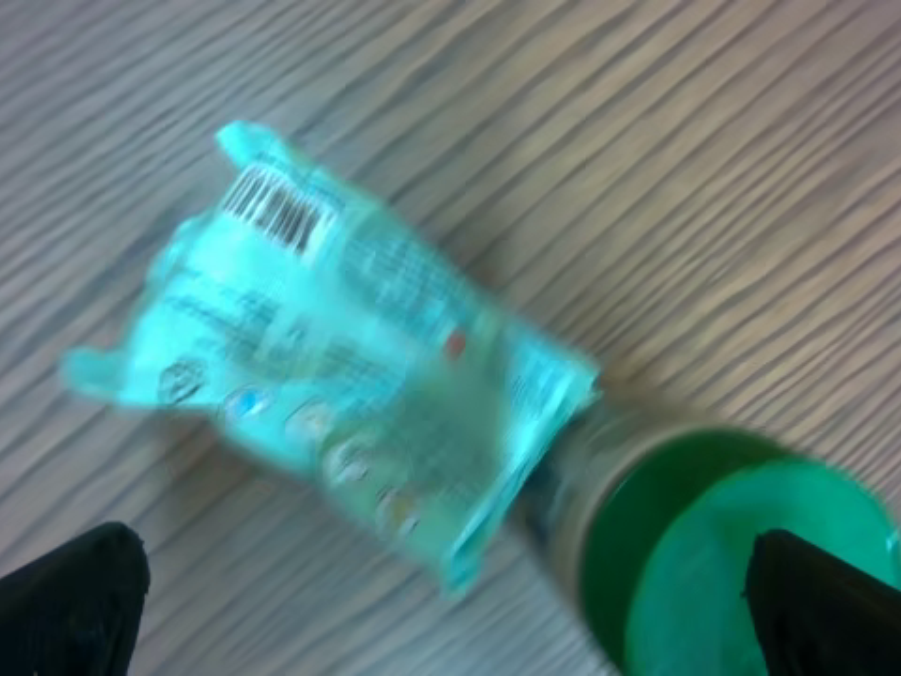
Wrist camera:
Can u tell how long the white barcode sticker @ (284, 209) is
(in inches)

Roughly 0.9 inches.

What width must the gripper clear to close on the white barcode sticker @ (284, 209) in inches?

About 0.6 inches, judging by the image.

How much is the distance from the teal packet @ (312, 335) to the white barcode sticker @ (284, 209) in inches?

approx 1.2 inches

